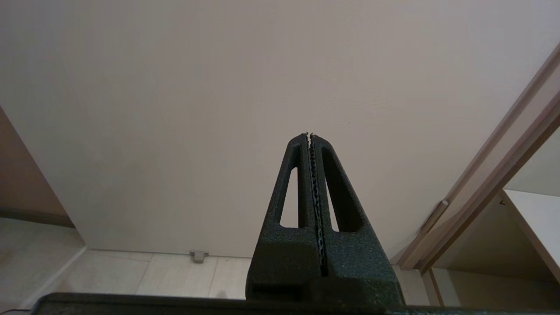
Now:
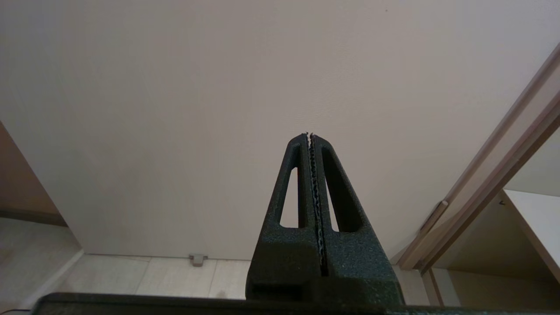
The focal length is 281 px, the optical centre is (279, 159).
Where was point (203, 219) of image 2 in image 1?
[204, 218]
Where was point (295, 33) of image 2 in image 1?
[296, 32]
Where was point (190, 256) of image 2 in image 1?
[191, 253]
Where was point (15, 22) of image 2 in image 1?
[18, 21]
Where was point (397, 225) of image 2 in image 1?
[397, 225]
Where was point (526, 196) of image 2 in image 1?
[526, 196]
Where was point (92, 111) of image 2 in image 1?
[94, 109]
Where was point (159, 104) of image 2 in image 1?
[160, 103]
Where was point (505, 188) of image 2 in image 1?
[504, 188]
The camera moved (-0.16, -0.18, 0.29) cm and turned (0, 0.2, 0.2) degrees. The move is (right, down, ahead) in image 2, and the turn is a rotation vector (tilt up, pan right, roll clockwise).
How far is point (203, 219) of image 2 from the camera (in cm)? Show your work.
Same point in image 1: (204, 218)
Lens distortion: small
Without the rotation = (204, 218) rotated by (0, -0.2, -0.2) degrees = (203, 218)
Disparity in y = 218 − 219 = -1 px, too small to triangulate
Depth ≈ 73.5 cm
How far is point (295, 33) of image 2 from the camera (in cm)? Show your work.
Same point in image 1: (296, 32)
Lens distortion: small
Without the rotation = (296, 32) rotated by (0, -0.2, -0.2) degrees = (295, 32)
Disparity in y = 32 − 33 = -1 px, too small to triangulate
Depth ≈ 42.7 cm
